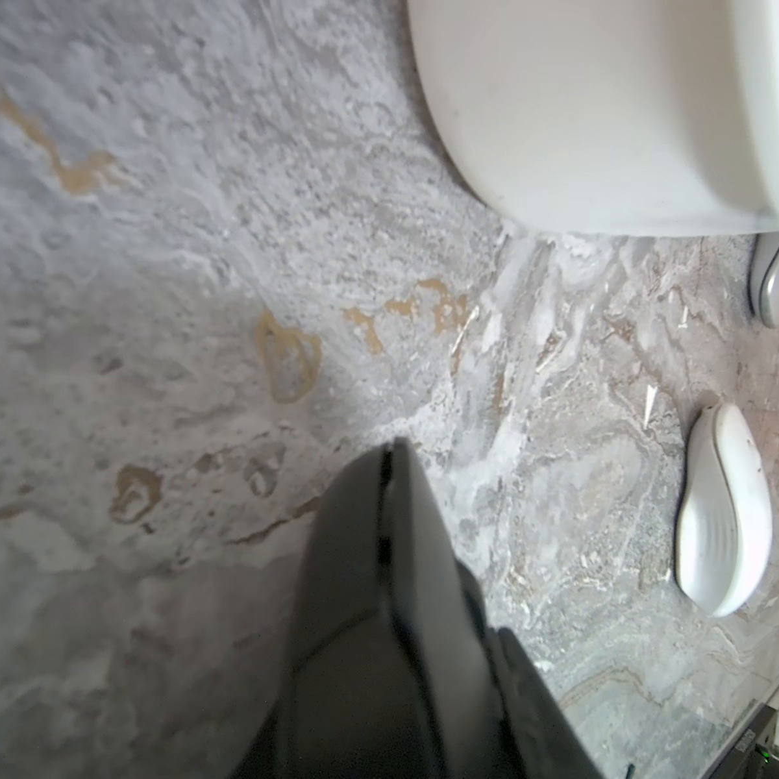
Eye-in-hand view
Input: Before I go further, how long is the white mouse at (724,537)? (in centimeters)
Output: The actual length of the white mouse at (724,537) is close to 10.5 centimeters.
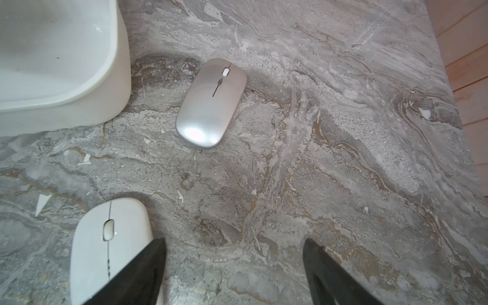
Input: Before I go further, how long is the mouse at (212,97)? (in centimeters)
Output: The actual length of the mouse at (212,97) is close to 10.8 centimeters.
